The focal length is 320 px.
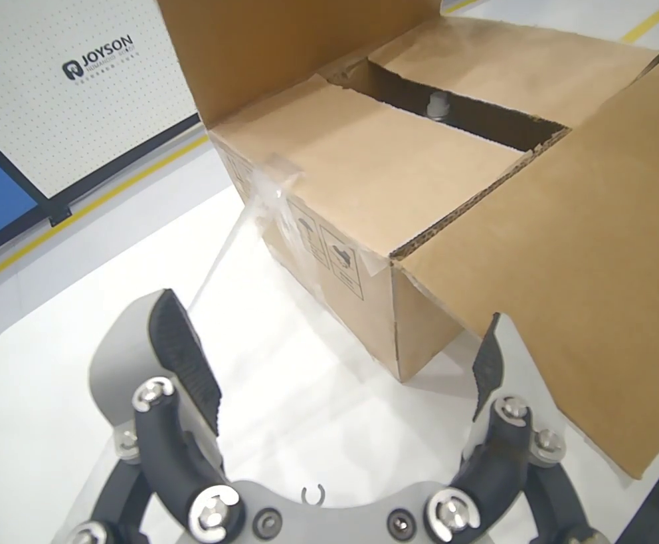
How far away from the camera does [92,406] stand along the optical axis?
32.5cm

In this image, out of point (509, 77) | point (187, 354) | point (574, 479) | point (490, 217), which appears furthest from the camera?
point (509, 77)

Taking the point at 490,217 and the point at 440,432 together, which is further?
the point at 440,432

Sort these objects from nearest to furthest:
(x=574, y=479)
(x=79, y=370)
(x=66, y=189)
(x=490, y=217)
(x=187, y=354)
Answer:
(x=187, y=354), (x=490, y=217), (x=574, y=479), (x=79, y=370), (x=66, y=189)

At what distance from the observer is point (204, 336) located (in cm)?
35.3

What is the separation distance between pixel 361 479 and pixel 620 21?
12.225 feet

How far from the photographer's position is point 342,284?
231 millimetres

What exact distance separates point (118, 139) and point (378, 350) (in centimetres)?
239.6

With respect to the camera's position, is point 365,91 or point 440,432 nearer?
point 440,432

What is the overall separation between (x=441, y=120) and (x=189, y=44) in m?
0.236

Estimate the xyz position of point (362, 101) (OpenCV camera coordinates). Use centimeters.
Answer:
(2.7, -14.0, 27.1)

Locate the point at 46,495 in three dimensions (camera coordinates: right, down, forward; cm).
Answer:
(-27.5, 21.4, 27.2)

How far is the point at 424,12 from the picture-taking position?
0.356 meters

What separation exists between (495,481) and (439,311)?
168 millimetres

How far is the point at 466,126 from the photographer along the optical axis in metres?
0.333

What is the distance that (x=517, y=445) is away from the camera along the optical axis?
0.068 m

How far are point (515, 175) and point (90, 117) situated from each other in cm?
240.8

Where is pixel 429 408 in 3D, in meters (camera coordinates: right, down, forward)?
(0.084, 0.114, 0.256)

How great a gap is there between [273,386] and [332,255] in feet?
0.525

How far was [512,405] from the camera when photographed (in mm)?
78

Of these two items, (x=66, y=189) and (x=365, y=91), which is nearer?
(x=365, y=91)

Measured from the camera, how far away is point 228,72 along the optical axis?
27.4 centimetres

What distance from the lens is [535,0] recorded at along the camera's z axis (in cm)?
285.6
